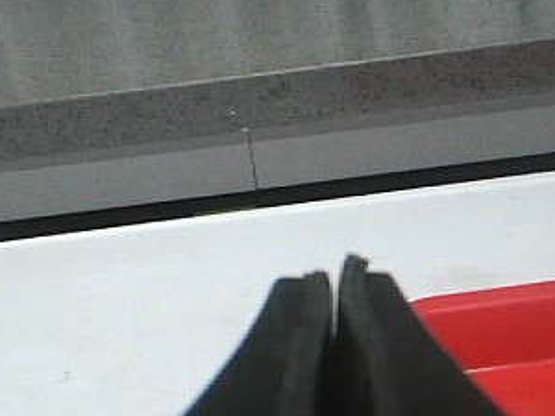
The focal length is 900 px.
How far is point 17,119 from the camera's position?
0.623 metres

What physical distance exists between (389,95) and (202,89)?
0.127 metres

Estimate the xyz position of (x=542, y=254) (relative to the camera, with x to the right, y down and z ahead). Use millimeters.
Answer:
(157, 27, 533)

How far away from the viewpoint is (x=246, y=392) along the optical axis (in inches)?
3.46

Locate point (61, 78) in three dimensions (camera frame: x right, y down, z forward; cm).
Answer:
(-15.6, -9.4, 66.4)

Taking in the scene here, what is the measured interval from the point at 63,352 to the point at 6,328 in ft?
0.169

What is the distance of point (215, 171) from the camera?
2.119 feet

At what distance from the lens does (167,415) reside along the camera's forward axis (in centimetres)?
45.6

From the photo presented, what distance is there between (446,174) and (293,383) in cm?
57.2

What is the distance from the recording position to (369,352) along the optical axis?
0.095m

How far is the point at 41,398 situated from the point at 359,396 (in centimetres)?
41.6

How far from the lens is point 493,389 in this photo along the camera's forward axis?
426 millimetres

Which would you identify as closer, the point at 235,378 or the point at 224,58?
the point at 235,378

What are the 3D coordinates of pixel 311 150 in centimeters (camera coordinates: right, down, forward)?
(2.4, -4.0, 64.0)

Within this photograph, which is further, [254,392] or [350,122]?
[350,122]

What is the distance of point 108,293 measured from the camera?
571mm

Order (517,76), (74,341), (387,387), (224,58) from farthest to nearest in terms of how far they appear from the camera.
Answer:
1. (224,58)
2. (517,76)
3. (74,341)
4. (387,387)

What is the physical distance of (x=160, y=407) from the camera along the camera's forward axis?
0.463 meters

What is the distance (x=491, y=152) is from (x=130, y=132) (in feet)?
0.831

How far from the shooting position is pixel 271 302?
4.36 inches

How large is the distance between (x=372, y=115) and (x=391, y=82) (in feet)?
0.090

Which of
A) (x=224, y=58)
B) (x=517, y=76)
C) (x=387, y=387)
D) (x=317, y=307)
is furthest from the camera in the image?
(x=224, y=58)

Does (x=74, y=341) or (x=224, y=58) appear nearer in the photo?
(x=74, y=341)
